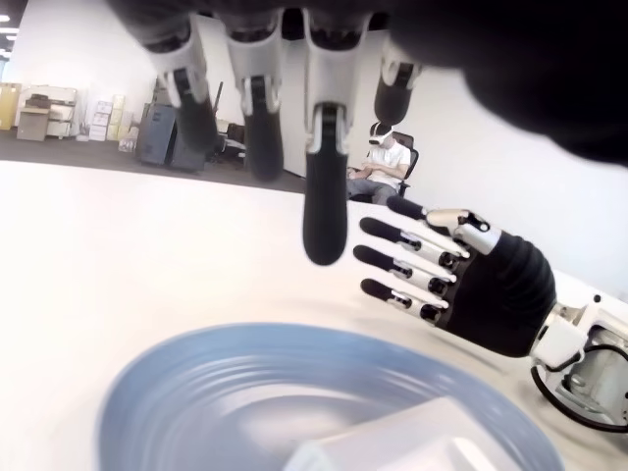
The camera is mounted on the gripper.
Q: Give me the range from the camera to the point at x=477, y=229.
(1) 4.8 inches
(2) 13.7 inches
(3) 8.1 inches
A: (3) 8.1 inches
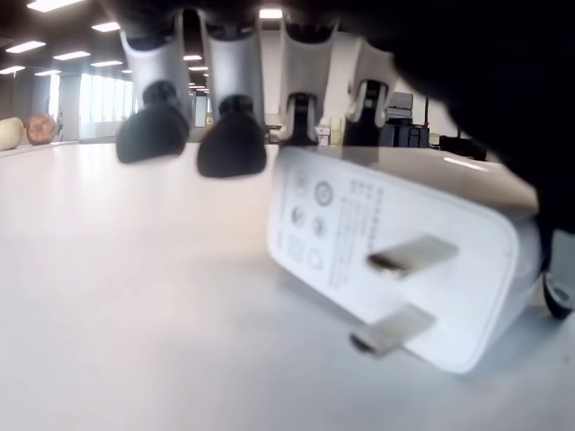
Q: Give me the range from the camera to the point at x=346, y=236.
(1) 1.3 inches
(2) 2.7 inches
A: (2) 2.7 inches
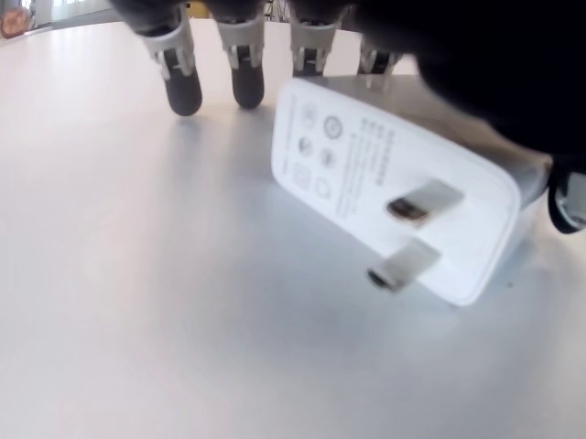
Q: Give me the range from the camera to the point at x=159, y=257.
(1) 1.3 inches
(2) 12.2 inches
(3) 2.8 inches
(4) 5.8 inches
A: (3) 2.8 inches
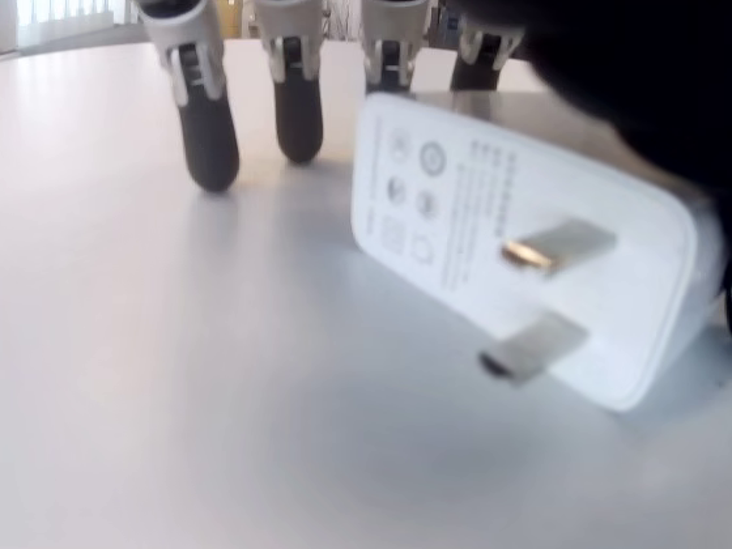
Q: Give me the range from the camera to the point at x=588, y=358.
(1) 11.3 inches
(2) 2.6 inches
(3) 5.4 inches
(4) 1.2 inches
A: (2) 2.6 inches
